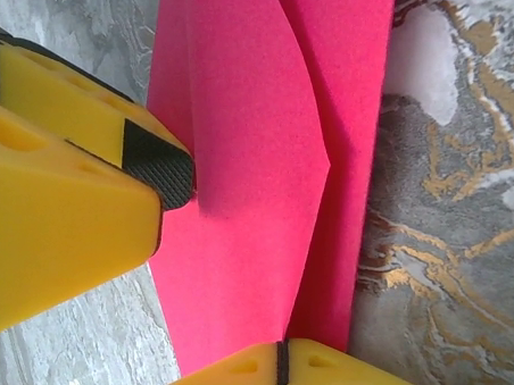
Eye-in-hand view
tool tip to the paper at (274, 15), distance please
Distance is 2.9 in.
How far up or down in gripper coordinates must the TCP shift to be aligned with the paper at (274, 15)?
It's 2.6 in up.
